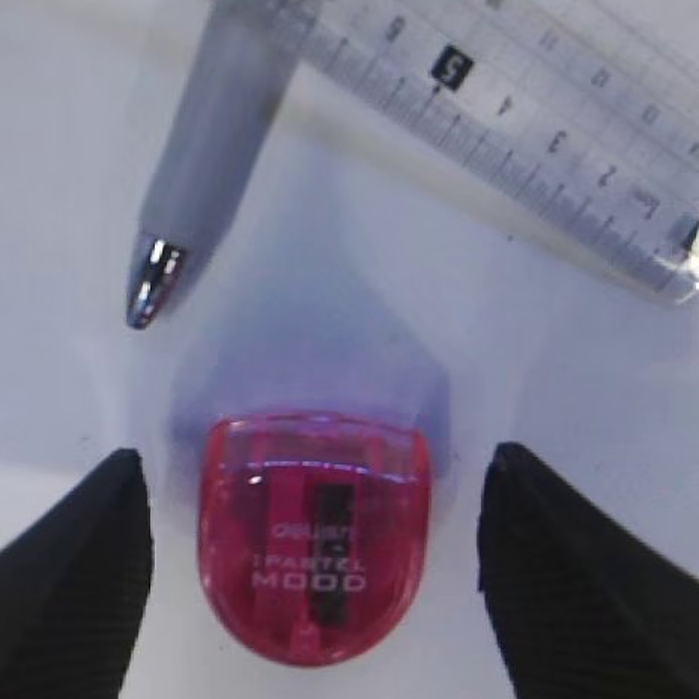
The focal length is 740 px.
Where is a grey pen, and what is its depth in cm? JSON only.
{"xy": [211, 146], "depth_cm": 10.9}
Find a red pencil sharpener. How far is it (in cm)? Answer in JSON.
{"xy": [314, 532], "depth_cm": 11.5}
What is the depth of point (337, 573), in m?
0.116
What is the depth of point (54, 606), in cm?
7.9
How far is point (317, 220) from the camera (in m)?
0.119
